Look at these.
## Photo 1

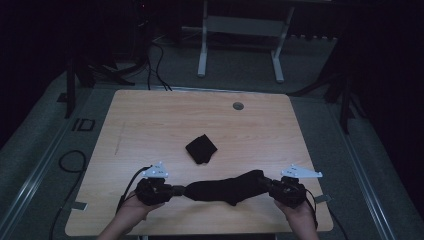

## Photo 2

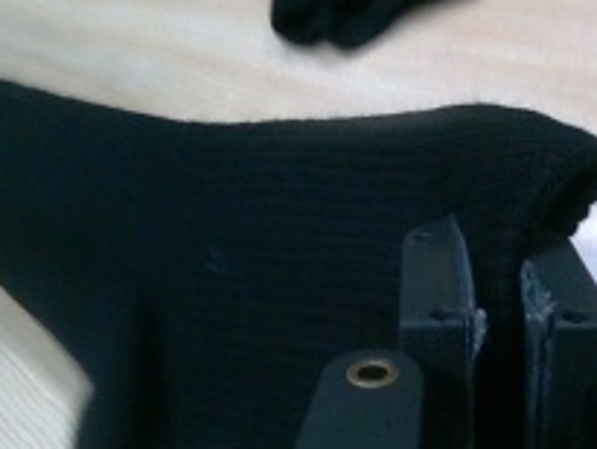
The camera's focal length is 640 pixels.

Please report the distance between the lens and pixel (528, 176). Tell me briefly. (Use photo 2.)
0.089 m.

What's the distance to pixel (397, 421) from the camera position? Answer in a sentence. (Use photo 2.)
It's 0.061 m away.

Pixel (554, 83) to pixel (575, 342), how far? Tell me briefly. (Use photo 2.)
Approximately 0.189 m.

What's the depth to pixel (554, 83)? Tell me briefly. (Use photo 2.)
0.231 m.

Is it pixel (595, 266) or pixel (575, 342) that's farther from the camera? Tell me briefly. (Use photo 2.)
Pixel (595, 266).

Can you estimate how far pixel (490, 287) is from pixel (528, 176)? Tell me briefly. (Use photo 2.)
About 0.018 m apart.

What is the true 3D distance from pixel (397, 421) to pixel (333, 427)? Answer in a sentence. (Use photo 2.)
They're about 0.006 m apart.

